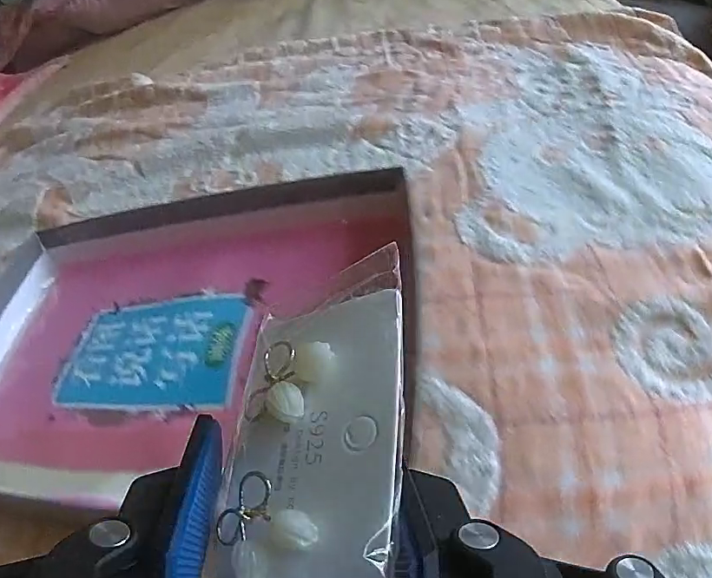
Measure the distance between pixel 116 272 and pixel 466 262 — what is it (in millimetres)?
252

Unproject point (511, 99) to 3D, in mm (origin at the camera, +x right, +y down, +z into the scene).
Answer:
(148, -175, 460)

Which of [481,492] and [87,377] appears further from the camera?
[87,377]

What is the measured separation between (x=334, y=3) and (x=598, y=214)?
0.702m

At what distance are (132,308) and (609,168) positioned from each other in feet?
1.169

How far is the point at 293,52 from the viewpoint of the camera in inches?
25.40

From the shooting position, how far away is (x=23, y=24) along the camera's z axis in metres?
1.028

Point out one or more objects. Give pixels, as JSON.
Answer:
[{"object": "box", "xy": [398, 220]}, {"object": "clear packet", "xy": [341, 444]}]

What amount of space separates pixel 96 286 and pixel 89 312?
2.8 centimetres

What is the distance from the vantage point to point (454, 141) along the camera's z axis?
41.9 cm

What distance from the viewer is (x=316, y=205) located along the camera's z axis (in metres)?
0.354

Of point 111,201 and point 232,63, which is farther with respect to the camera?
point 232,63

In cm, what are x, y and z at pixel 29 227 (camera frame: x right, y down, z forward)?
(-32.6, -6.4, 46.3)

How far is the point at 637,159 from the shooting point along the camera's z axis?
35.9 cm

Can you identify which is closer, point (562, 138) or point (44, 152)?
point (562, 138)

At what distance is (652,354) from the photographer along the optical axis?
0.240 m

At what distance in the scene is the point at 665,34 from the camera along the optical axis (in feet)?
1.646

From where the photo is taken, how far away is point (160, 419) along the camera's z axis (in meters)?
0.267
